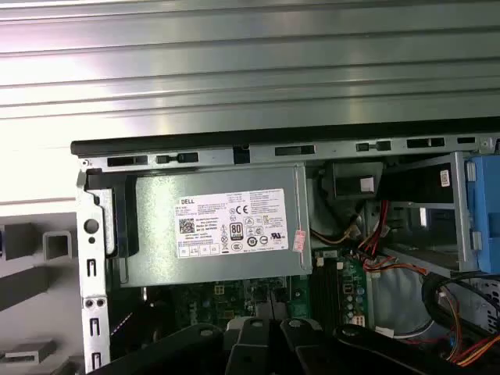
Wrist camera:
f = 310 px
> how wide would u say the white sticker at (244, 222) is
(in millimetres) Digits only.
42
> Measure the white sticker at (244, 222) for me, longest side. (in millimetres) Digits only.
76
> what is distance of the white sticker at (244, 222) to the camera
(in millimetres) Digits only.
215
